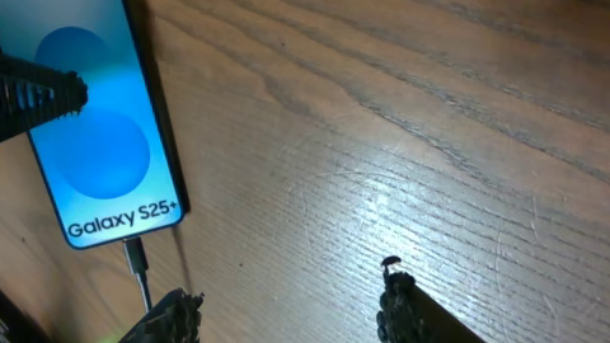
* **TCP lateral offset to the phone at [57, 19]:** 0.117 meters left
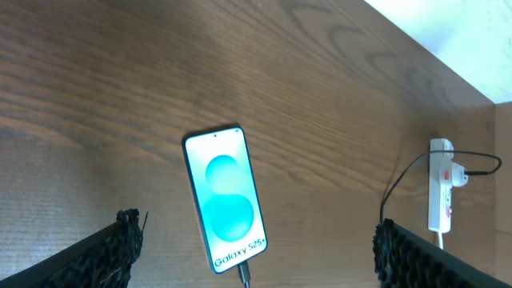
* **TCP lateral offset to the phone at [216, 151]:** 0.047 meters left
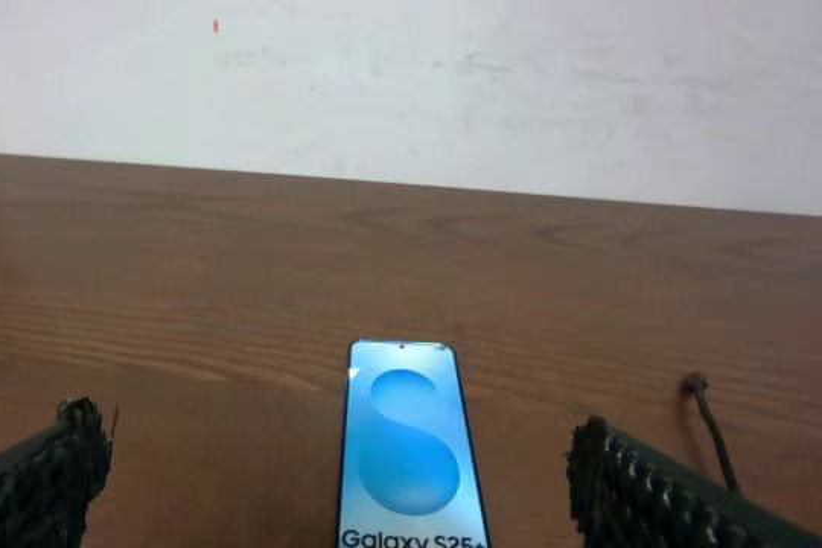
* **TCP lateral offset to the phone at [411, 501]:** 0.038 meters right
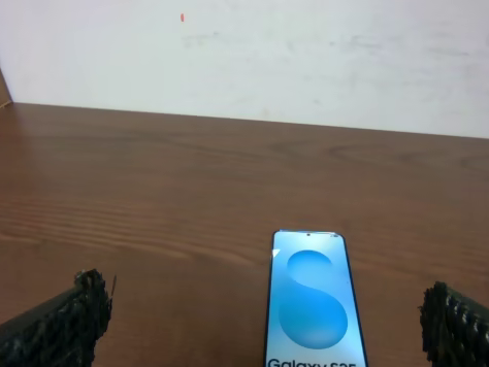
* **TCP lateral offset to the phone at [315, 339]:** 0.038 meters right
